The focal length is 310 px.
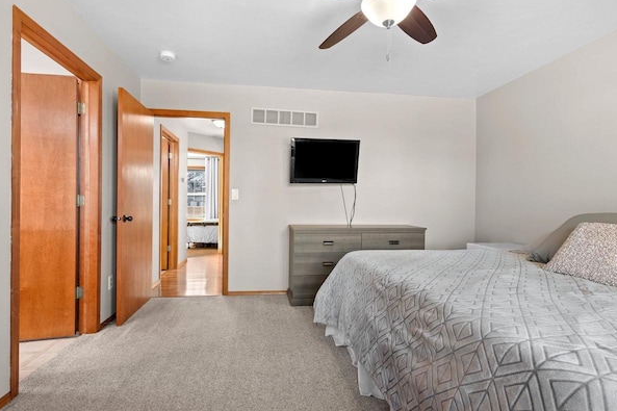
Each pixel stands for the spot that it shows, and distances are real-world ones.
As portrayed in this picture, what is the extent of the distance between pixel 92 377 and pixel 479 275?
2.33 m

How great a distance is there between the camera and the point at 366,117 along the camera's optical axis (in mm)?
3850

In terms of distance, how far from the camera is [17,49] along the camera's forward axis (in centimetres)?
165

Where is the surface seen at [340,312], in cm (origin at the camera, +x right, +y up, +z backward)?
(23, -75, -223)

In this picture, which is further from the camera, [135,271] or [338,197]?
[338,197]

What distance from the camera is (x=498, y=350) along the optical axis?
917 mm

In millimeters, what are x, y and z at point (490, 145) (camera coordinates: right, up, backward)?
(2180, 726, -3793)

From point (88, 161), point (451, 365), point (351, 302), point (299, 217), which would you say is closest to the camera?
point (451, 365)

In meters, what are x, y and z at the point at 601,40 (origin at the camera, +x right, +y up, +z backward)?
(2.31, 1.31, -2.50)

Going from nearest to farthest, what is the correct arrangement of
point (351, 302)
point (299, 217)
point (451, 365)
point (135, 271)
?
point (451, 365)
point (351, 302)
point (135, 271)
point (299, 217)

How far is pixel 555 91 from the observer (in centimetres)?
290

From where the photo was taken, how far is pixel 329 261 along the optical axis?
332 cm

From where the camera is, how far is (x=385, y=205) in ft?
12.8

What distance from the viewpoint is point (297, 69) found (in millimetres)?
3124

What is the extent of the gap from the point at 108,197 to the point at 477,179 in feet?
13.6

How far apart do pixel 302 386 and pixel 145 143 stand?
2660 millimetres

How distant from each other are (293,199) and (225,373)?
2110mm

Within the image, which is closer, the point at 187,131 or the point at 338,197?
the point at 338,197

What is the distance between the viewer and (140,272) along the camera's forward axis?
3.13 metres

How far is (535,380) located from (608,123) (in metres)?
2.67

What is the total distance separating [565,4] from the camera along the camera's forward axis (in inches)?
81.3

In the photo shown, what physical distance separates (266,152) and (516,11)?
2.54m

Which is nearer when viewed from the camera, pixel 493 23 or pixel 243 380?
pixel 243 380
